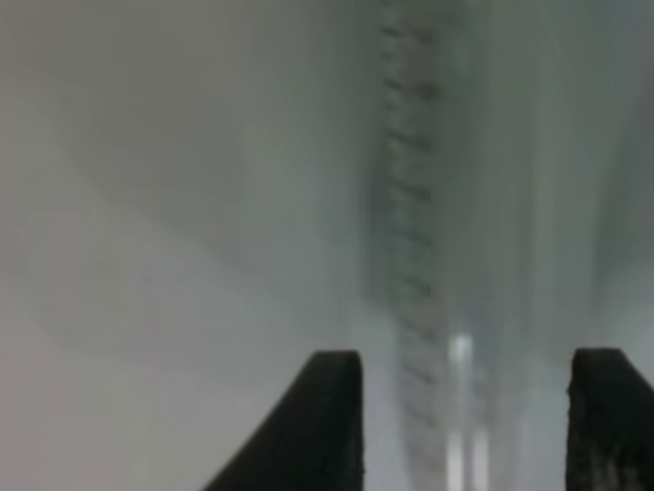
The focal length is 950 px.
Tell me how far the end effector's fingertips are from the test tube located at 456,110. 39 millimeters
